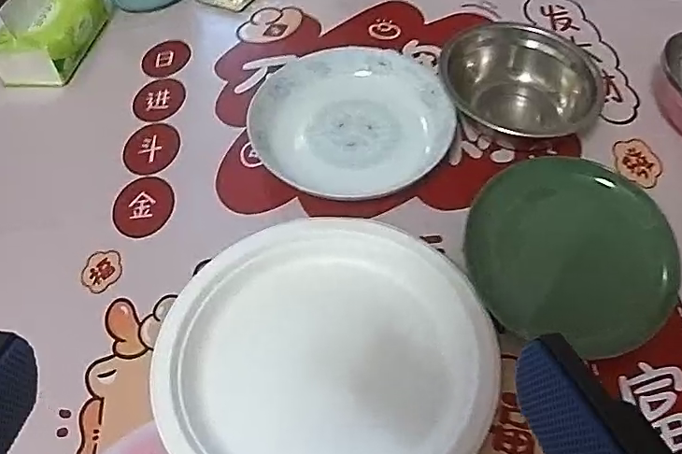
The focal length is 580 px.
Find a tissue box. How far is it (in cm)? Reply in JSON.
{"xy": [46, 29], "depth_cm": 59.3}
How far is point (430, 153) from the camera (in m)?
0.454
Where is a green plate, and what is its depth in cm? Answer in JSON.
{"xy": [574, 258], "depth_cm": 38.5}
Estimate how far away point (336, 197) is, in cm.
43.1
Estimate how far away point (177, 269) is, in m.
0.438
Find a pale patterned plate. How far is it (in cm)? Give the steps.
Position in the image: (351, 122)
Edge pixels: (250, 145), (453, 105)
Size in the image = √((453 − 250)² + (145 − 105)²) = 207 px
True size ≈ 17.7 cm
Depth = focal length × true size / size in the image = 580 × 17.7 / 207 = 49.6 cm
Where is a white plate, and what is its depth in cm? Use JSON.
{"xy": [326, 375], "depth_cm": 36.6}
